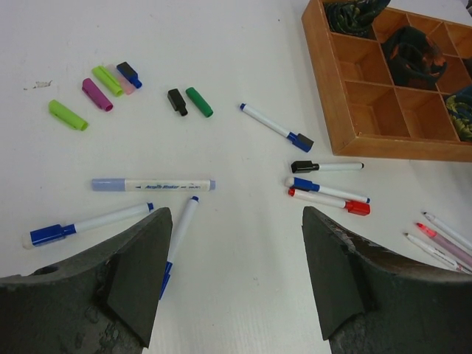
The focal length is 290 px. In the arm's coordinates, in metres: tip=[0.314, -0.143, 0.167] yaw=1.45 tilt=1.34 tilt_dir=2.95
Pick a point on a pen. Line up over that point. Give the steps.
Pen: at (38, 237)
Spot straight below the gripper: (196, 262)
Gap right in the image ≈ -0.138 m
Gap up in the image ≈ 0.013 m
Image right, in the arm's axes = (cos(yaw), sin(yaw)) = (cos(1.45), sin(1.45)) = (0.121, 0.993)
Image up, in the arm's axes = (-sin(yaw), cos(yaw)) = (-0.993, 0.121)
Move = gap right · image right + gap up · image up = -0.138 · (0.121, 0.993) + 0.013 · (-0.993, 0.121) = (-0.030, -0.135) m
Goal = tip + move = (0.314, -0.143) + (-0.030, -0.135) = (0.284, -0.278) m
Length of the move = √((-0.030)² + (-0.135)²) = 0.138 m
Lined up before moving (within 0.02 m)? 0.138 ≥ 0.02, so no
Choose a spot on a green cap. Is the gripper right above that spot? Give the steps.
Green cap: at (57, 110)
Spot straight below the gripper: (196, 262)
Gap right in the image ≈ -0.153 m
Gap up in the image ≈ 0.144 m
Image right, in the arm's axes = (cos(yaw), sin(yaw)) = (cos(1.45), sin(1.45)) = (0.121, 0.993)
Image up, in the arm's axes = (-sin(yaw), cos(yaw)) = (-0.993, 0.121)
Move = gap right · image right + gap up · image up = -0.153 · (0.121, 0.993) + 0.144 · (-0.993, 0.121) = (-0.162, -0.135) m
Goal = tip + move = (0.314, -0.143) + (-0.162, -0.135) = (0.152, -0.278) m
Length of the move = √((-0.162)² + (-0.135)²) = 0.211 m
Lined up (within 0.02 m)? 0.211 ≥ 0.02, so no
